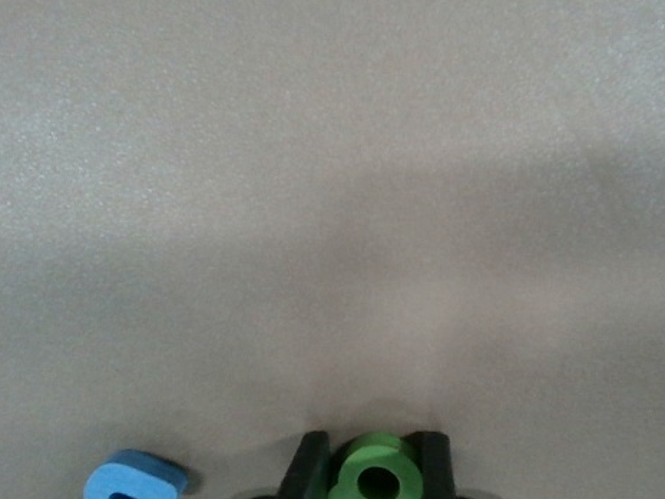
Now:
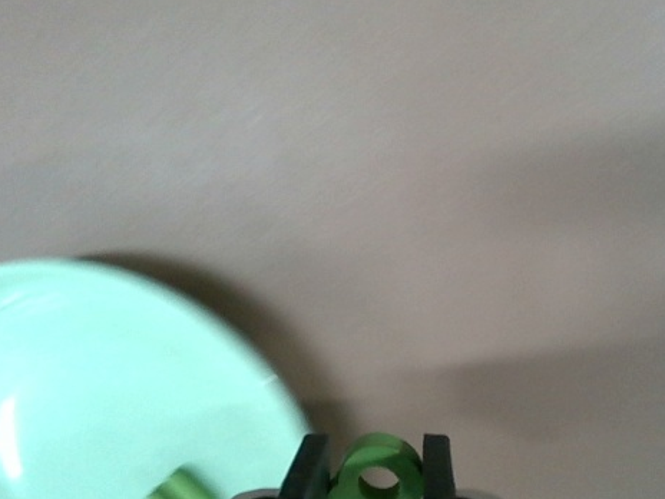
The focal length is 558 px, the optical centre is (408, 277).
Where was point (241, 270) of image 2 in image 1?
out of view
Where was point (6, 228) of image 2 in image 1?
out of view
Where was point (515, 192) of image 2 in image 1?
out of view
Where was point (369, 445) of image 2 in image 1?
moved
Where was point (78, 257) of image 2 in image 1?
out of view
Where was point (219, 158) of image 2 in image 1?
out of view
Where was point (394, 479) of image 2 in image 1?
moved
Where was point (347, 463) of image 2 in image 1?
moved
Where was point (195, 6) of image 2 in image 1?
out of view
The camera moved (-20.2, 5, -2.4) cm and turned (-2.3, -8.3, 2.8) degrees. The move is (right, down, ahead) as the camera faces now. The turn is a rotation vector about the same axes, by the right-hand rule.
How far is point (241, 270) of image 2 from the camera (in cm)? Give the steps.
In image 1: out of view, so can't triangulate
Depth by eye ~ 21.5 cm
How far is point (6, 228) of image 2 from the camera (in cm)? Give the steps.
In image 1: out of view, so can't triangulate
Depth by eye ~ 22.5 cm
